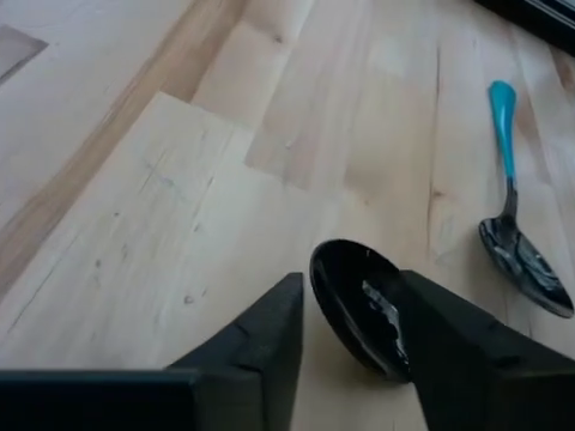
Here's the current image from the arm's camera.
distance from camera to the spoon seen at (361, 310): 11.5 centimetres.
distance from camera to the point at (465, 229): 18.2 centimetres.
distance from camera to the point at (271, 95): 18.8 centimetres.
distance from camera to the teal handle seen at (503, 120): 24.5 centimetres.
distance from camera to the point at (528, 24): 36.1 centimetres.
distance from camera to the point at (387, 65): 23.9 centimetres.
